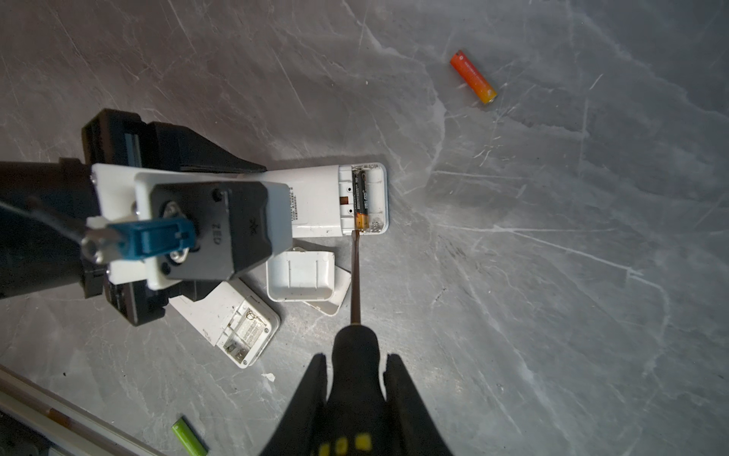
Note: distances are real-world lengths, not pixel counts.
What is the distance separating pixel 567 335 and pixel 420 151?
16.9 cm

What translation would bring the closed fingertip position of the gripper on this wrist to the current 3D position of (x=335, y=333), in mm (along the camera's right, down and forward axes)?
(-17, 42, 131)

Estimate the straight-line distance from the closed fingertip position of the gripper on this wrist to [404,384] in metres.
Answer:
0.025

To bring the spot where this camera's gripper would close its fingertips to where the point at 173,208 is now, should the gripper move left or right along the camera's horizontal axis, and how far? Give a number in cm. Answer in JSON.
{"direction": "left", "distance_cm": 5.9}

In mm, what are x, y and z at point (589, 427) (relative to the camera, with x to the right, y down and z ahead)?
(172, 142, 188)

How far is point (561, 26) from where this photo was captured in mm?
181

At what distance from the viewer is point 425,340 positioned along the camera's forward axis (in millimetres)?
209

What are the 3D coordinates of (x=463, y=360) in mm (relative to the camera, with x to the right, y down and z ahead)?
(86, 104, 203)

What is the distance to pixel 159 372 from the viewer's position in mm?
266

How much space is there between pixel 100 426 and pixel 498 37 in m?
0.531

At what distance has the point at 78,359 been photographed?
288 millimetres

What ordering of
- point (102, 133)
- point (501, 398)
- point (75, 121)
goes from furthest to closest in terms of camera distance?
point (75, 121) > point (501, 398) > point (102, 133)

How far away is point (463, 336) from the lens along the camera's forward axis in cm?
20.3

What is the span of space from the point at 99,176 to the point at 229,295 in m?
0.139

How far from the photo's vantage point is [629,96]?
17.5cm

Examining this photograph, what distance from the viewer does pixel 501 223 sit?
7.63 inches

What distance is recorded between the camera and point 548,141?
0.609ft

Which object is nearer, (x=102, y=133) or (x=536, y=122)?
(x=102, y=133)

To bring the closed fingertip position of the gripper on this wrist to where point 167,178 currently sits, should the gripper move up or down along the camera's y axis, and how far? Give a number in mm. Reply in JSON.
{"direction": "up", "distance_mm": 65}

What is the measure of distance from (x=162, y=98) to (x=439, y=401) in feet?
1.184

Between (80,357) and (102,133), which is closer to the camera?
(102,133)

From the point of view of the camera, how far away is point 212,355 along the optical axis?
25.2 centimetres

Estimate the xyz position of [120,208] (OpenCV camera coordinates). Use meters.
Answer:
(-0.102, -0.005, 0.110)

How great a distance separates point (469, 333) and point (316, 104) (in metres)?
0.217

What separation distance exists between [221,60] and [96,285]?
0.662ft

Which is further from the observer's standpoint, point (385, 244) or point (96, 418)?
point (96, 418)

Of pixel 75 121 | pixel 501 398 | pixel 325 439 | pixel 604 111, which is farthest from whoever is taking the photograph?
pixel 75 121
